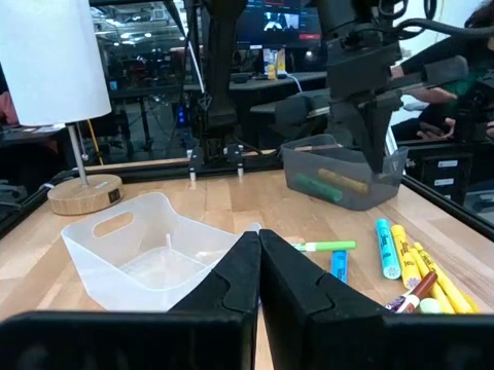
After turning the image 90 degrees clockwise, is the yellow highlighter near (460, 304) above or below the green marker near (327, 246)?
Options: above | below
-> below
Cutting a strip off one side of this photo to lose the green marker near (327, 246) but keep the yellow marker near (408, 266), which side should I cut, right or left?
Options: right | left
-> left
